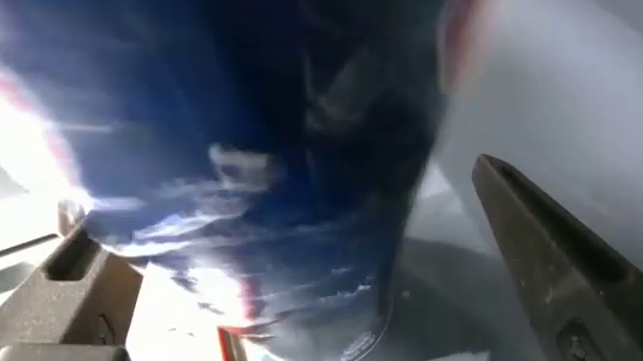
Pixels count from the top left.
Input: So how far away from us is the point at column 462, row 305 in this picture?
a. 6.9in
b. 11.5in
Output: a
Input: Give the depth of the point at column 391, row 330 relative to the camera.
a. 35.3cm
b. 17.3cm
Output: b
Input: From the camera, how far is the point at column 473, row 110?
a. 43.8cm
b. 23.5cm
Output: b
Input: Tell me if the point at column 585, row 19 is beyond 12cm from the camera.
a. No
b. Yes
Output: b
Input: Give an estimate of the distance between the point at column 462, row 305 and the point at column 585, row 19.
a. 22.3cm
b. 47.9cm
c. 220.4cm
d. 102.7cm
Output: a
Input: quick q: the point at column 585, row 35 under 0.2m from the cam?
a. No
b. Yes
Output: a
